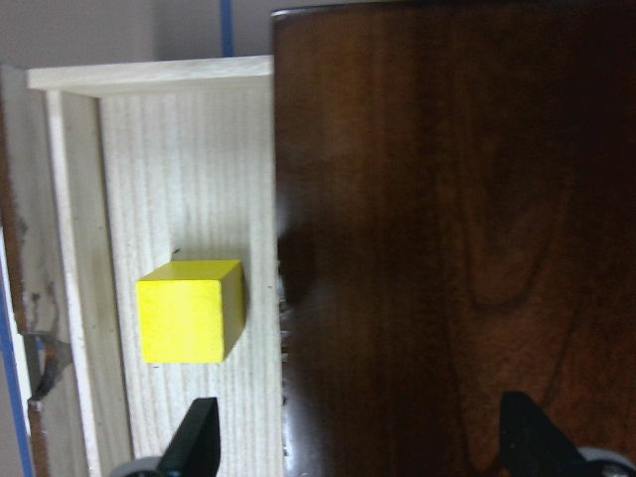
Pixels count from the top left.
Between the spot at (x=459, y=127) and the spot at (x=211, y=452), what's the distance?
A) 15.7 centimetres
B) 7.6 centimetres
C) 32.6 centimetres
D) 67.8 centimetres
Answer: A
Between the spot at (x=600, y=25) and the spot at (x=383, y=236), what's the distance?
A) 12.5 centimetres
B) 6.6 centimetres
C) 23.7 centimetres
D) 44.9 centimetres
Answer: A
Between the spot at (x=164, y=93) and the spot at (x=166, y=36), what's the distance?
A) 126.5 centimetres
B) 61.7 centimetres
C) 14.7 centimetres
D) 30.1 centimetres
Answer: C
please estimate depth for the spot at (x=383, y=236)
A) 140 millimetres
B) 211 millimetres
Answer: B
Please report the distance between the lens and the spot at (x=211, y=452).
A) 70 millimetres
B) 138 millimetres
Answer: B
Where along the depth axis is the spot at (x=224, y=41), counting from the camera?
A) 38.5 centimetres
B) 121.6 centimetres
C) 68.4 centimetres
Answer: A
